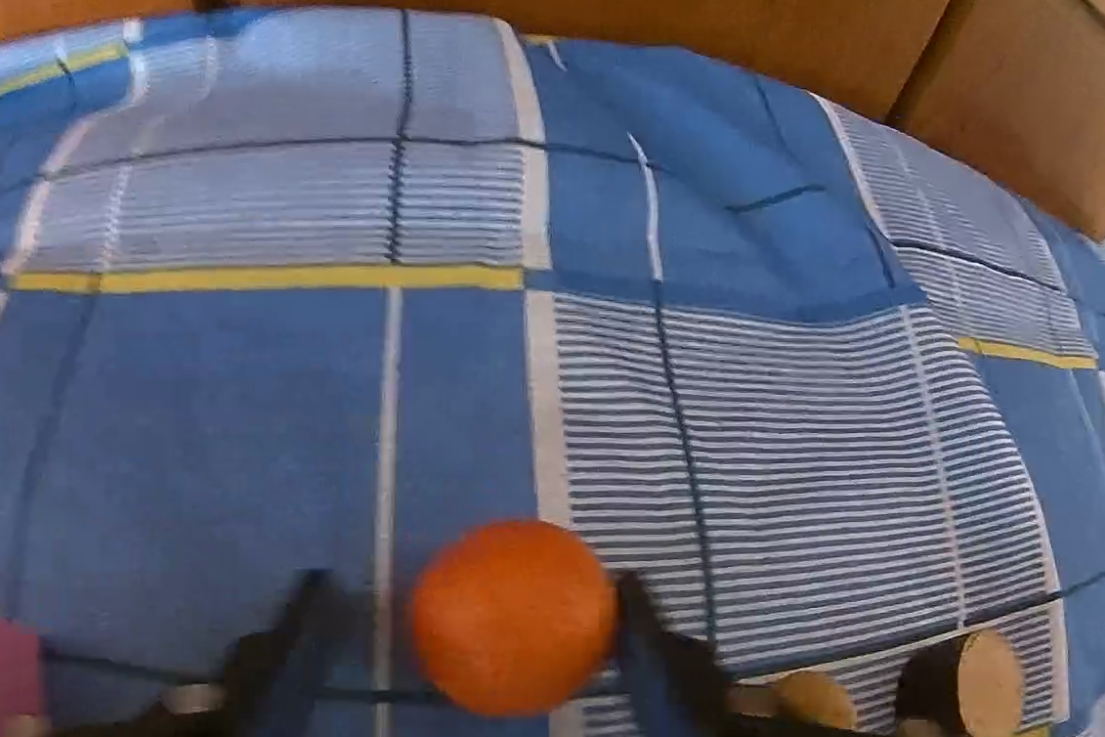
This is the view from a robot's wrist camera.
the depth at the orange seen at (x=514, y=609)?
About 9.8 cm from the camera.
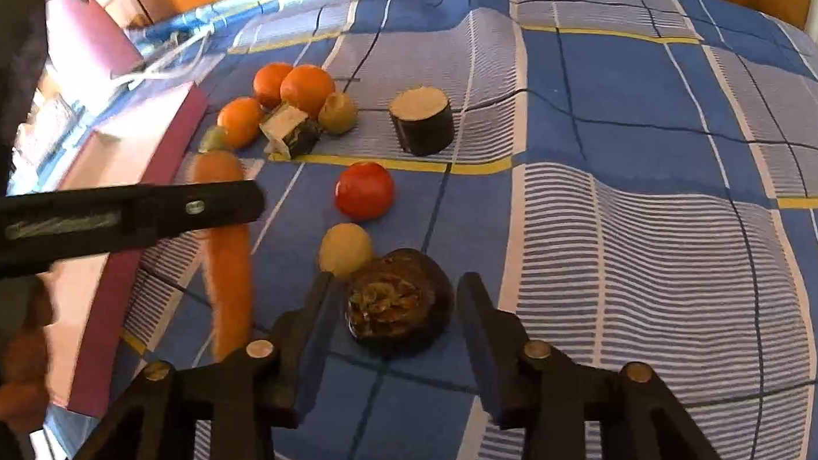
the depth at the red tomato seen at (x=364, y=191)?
About 17.3 cm from the camera.
